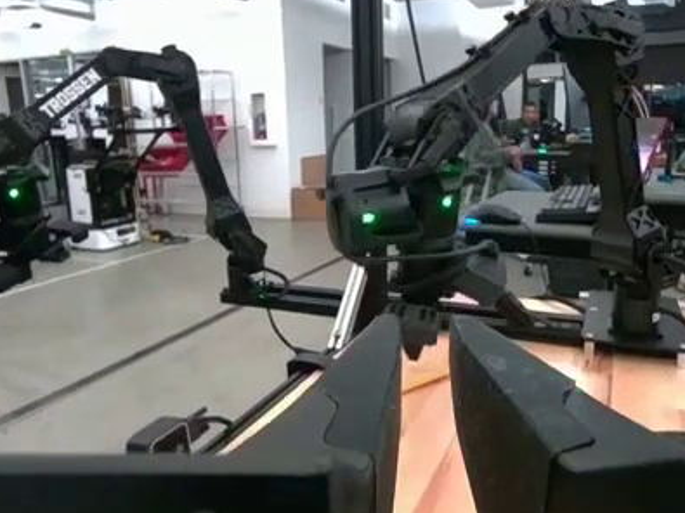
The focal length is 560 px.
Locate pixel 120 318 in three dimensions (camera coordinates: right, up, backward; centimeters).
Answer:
(-134.8, -37.3, -350.6)

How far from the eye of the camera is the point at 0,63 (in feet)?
17.531

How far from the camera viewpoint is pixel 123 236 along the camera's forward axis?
512.1 centimetres

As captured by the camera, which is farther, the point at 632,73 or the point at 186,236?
the point at 186,236

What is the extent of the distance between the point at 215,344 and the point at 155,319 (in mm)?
600

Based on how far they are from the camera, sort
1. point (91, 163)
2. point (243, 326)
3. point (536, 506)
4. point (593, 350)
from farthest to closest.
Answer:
point (91, 163), point (243, 326), point (593, 350), point (536, 506)

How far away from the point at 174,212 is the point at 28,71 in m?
1.871

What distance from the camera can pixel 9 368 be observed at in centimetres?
290.8

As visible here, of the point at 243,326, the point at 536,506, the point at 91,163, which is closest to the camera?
the point at 536,506

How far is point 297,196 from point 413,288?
5.248 m

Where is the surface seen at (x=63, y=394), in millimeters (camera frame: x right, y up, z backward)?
(-1256, -621, -2613)

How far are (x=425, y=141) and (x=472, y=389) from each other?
43.3 cm

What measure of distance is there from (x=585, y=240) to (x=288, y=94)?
4682 millimetres

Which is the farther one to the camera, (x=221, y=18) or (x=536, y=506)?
(x=221, y=18)

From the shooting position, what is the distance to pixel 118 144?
4947mm

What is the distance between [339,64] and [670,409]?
5644 millimetres

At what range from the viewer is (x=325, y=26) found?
555.0 centimetres

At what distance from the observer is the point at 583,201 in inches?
49.24

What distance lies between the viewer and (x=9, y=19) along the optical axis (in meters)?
5.236

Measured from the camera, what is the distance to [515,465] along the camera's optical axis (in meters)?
0.066

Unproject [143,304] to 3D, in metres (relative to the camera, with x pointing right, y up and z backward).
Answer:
(-1.309, -0.312, -3.784)

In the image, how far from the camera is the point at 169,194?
5564mm

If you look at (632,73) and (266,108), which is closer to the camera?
(632,73)
